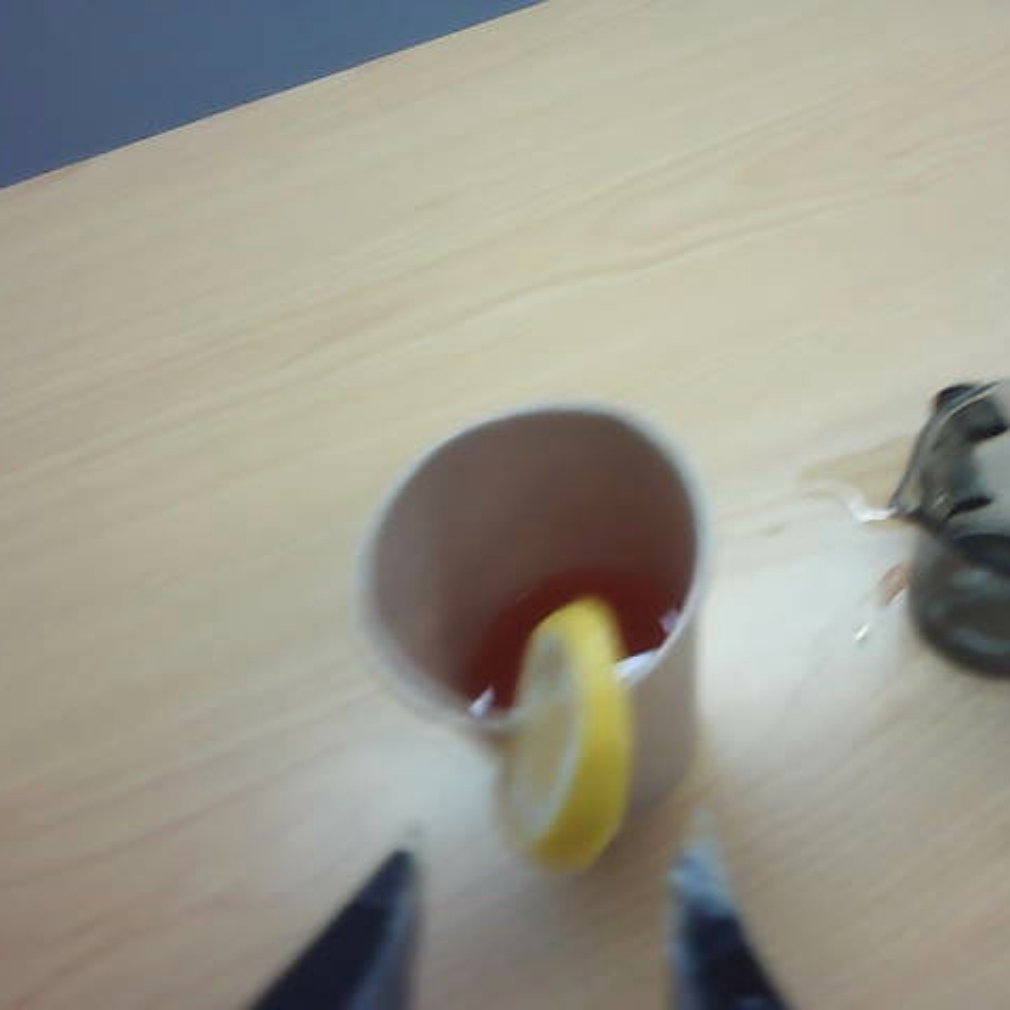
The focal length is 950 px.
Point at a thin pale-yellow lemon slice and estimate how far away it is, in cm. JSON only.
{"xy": [569, 733], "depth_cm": 15.8}
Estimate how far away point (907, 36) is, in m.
0.442
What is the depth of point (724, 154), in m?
0.412
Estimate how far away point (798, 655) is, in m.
0.273
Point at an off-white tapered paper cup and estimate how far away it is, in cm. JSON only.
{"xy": [543, 579], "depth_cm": 25.3}
